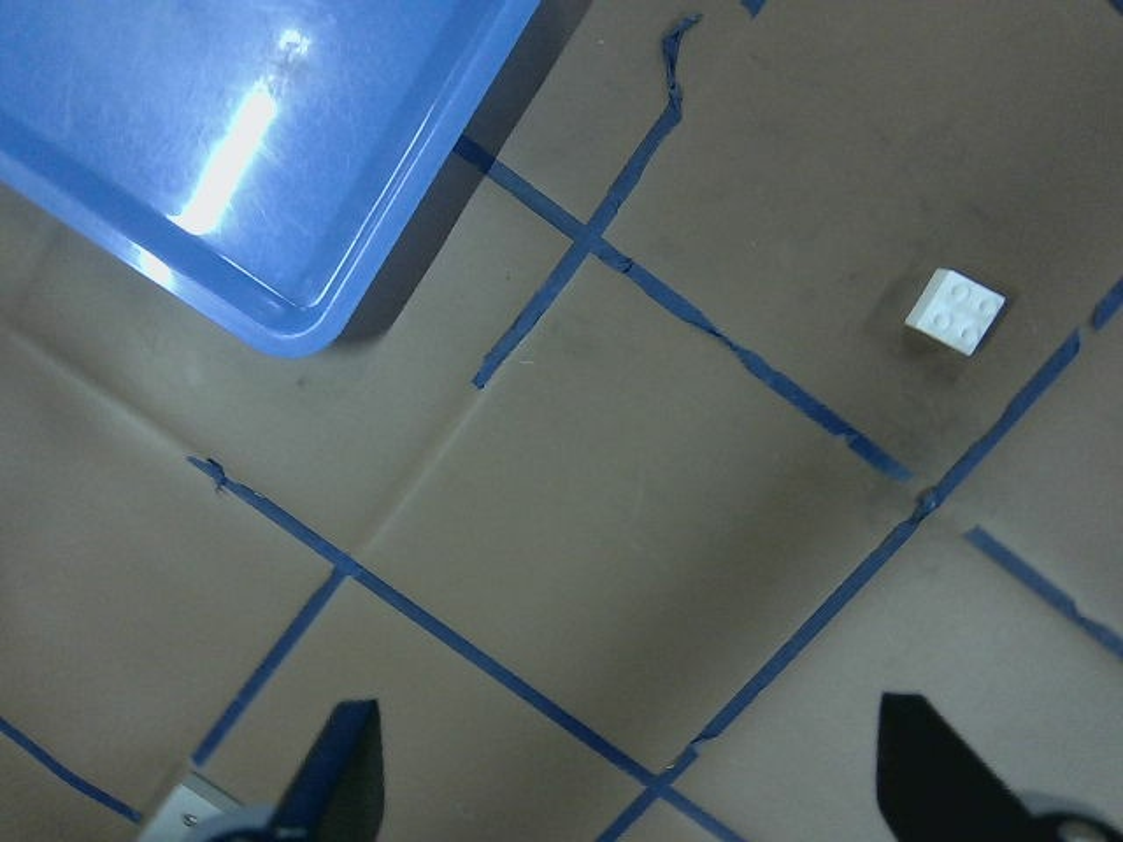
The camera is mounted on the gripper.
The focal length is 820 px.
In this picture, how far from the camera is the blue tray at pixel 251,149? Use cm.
Roughly 43.6 centimeters.
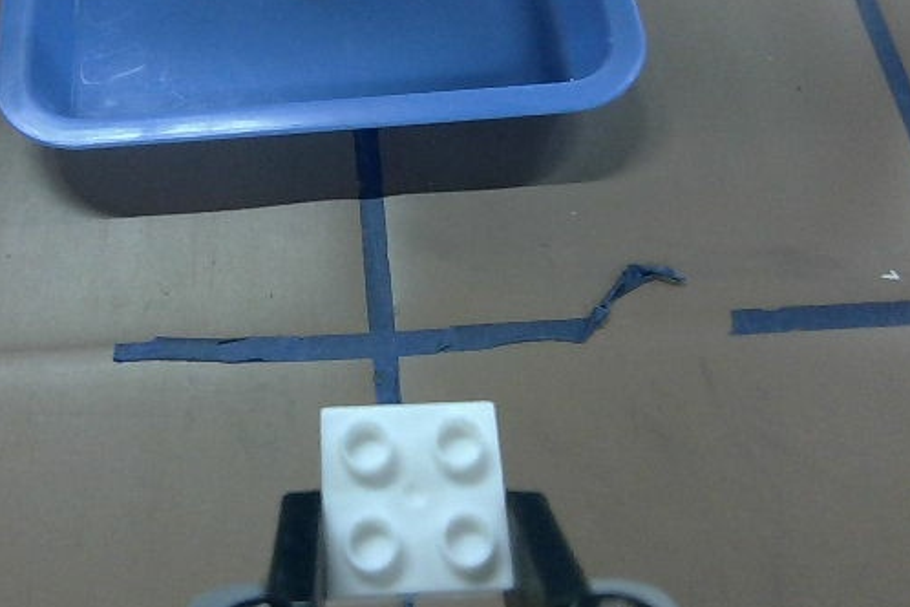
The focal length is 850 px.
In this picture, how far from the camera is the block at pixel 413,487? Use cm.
Roughly 14.6 centimeters.
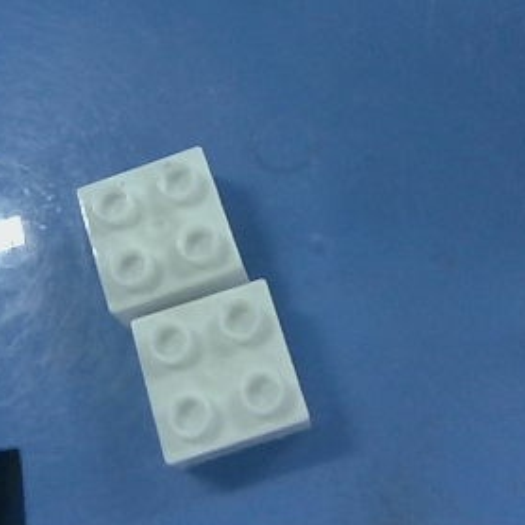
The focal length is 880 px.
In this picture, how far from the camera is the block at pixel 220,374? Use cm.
Roughly 19.0 centimeters.
